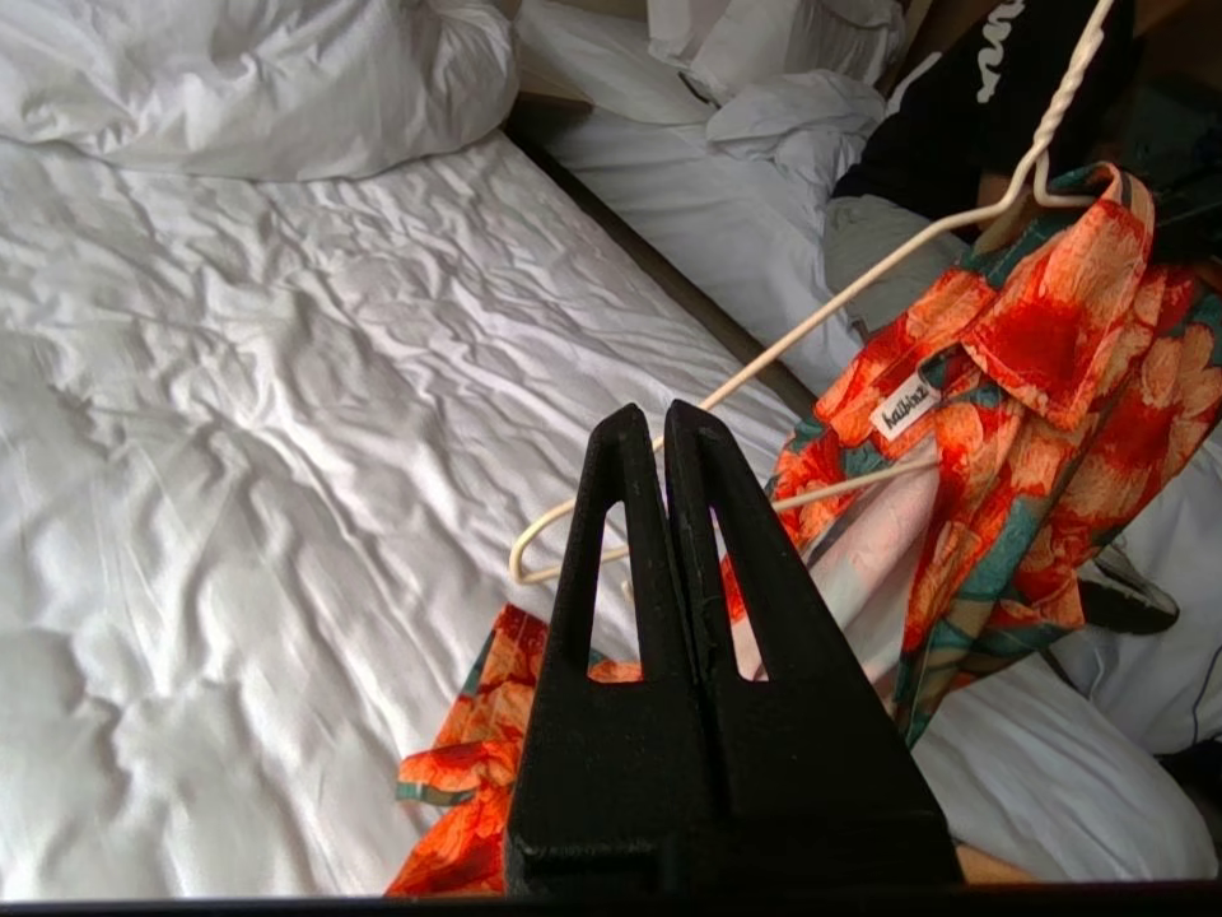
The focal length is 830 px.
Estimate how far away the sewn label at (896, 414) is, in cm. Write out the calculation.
True span: about 2.7 cm
Opposite edges: (879, 431), (928, 385)
Span in the image = sqrt((928 - 879)^2 + (431 - 385)^2) = 67 px
Depth = focal length * true span / span in the image = 830 * 2.7 / 67 = 33.4 cm
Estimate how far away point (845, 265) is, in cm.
149.2
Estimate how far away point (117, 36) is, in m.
0.769
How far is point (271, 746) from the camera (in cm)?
45.4
